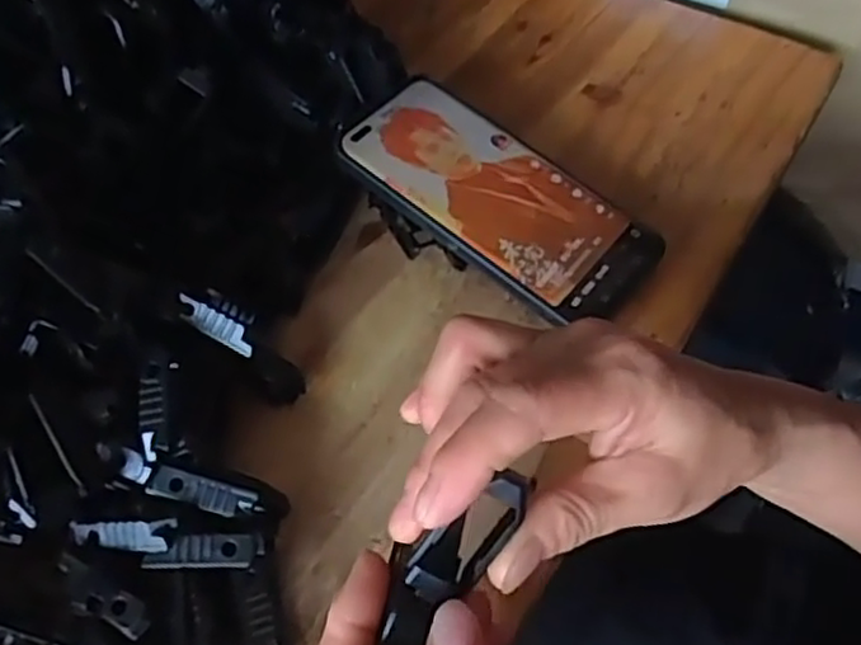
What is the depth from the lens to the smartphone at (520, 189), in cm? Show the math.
Edge pixels: (366, 116), (629, 293)
Physical size across the view ≈ 16.1 cm
Size in the image = √((629 - 366)² + (293 - 116)²) = 317 px
Focal length ≈ 820 px
Depth = focal length × physical size / size in the image = 820 × 16.1 / 317 = 41.6 cm
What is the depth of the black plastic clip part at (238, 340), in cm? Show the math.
Edge pixels: (179, 292), (296, 399)
Physical size across the view ≈ 6.9 cm
Size in the image = √((296 - 179)² + (399 - 292)²) = 159 px
Depth = focal length × physical size / size in the image = 820 × 6.9 / 159 = 35.6 cm
